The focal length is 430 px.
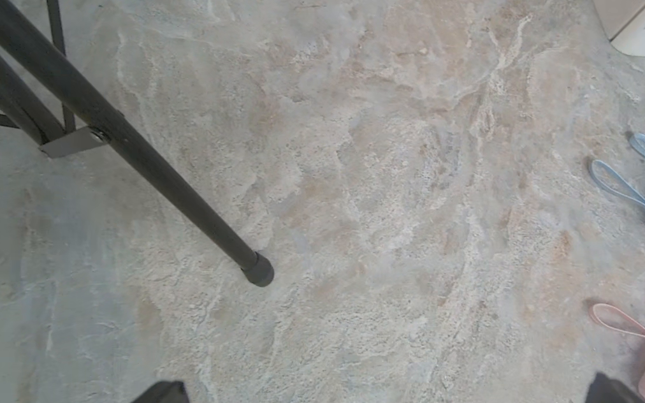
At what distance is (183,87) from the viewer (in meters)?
0.38

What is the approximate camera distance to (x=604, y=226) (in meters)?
0.37

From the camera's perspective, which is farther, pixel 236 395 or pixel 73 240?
pixel 73 240

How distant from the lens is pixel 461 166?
0.38 m

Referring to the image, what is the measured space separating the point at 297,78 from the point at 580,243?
0.967ft

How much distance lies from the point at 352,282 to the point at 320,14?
0.801 ft

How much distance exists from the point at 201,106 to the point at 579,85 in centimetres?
37.9

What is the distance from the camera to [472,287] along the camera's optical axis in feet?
1.13

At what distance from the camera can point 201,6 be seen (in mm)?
405

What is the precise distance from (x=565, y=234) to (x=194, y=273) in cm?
31.1

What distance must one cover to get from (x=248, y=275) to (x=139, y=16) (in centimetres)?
24.4

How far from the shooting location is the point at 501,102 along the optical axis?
399 mm

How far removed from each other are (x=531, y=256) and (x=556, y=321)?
52 millimetres

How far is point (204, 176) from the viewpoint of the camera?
359 millimetres

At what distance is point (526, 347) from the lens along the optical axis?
0.33m

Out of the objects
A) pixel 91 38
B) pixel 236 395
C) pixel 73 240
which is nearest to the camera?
pixel 236 395

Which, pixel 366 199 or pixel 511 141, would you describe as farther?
pixel 511 141

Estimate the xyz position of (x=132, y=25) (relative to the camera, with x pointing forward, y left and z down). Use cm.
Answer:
(39.3, 16.3, -14.6)

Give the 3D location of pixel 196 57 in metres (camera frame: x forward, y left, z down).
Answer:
(0.389, 0.108, -0.121)

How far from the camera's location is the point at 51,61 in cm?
18.2

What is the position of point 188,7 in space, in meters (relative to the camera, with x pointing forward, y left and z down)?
(0.403, 0.121, -0.168)

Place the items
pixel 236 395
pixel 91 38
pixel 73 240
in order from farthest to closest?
pixel 91 38
pixel 73 240
pixel 236 395

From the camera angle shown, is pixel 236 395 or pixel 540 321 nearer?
pixel 236 395
